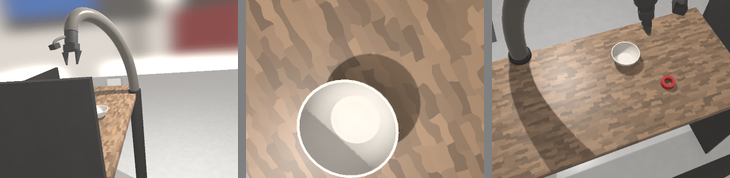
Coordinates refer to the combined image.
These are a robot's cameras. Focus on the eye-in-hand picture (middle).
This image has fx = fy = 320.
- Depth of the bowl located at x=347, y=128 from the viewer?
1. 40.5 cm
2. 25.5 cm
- 1
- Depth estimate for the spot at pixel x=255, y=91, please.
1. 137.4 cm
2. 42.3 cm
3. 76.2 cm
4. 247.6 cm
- 2
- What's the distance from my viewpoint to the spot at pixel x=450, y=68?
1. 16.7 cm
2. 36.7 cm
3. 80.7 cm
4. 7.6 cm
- 2
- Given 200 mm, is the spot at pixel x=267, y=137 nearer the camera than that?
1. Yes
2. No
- 2
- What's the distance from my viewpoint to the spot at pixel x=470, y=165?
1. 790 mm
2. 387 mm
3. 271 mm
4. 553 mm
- 2
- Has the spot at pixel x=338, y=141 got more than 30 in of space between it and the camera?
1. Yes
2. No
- 2
